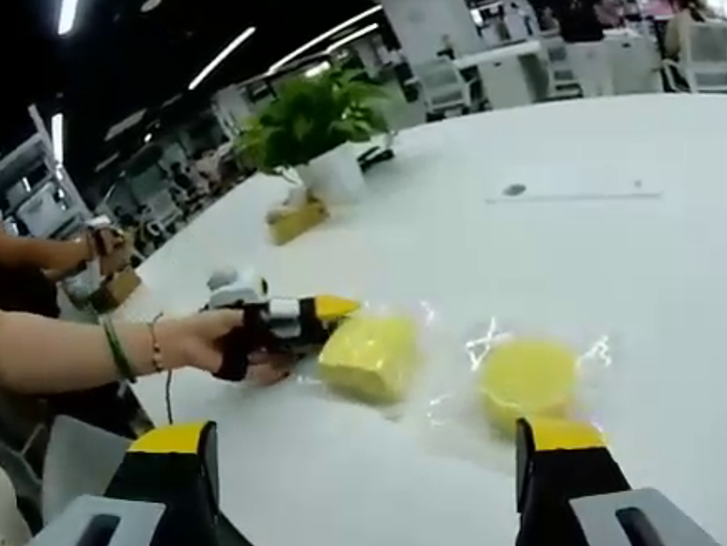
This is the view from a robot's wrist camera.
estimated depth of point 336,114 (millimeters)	720
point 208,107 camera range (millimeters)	4751
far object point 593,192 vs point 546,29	point 546,29
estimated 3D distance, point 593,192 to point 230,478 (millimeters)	601
